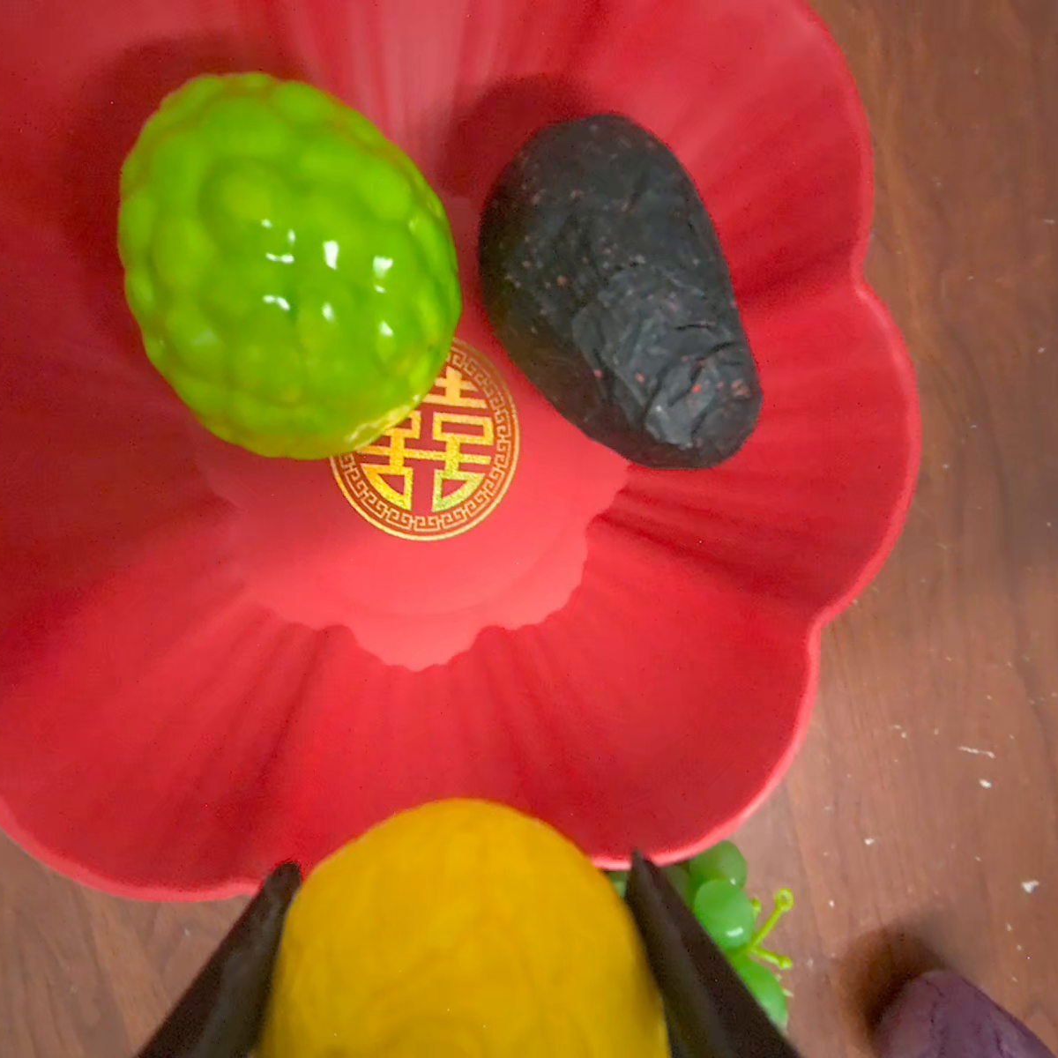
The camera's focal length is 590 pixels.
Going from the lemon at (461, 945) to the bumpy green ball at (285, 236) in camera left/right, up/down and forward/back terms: 3 centimeters left, 10 centimeters up and 5 centimeters forward.
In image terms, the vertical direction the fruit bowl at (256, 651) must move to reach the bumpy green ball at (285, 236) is up.
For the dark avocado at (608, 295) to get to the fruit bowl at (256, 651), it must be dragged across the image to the left.
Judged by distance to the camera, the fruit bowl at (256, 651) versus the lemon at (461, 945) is farther.
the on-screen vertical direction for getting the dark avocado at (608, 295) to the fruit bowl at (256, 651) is down
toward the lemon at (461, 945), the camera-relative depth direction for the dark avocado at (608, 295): closer
